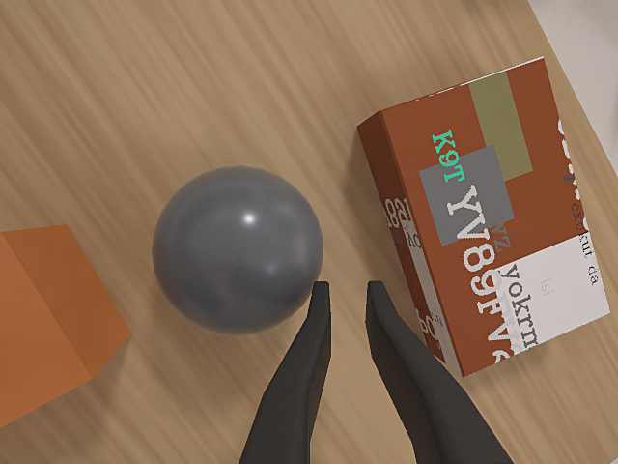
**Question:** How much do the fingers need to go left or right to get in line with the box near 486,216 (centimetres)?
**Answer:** About 5.3 cm right, I think.

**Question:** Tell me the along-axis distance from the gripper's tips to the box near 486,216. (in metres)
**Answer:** It's 0.033 m.

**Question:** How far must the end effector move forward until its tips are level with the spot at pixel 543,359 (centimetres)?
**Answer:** About 4.0 cm along the axis.

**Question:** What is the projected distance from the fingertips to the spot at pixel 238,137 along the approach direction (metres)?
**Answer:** About 0.059 m.

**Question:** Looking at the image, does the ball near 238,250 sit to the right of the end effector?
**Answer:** No.

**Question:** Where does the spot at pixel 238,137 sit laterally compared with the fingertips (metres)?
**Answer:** Probably 0.041 m left.

